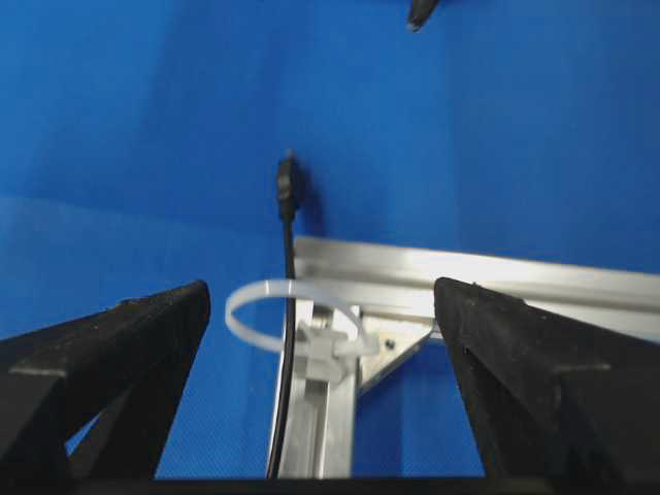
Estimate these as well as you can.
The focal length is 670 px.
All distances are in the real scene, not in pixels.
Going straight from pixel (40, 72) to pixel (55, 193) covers 7.5 centimeters.
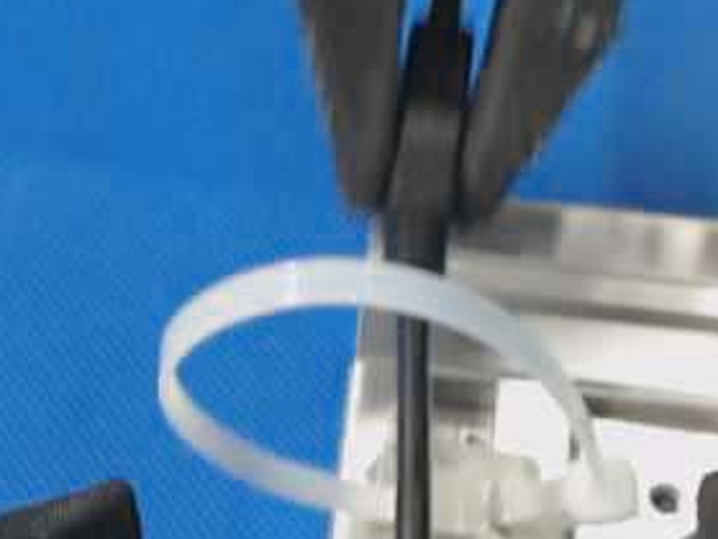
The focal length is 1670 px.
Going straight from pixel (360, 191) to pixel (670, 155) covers 9.8 centimeters.
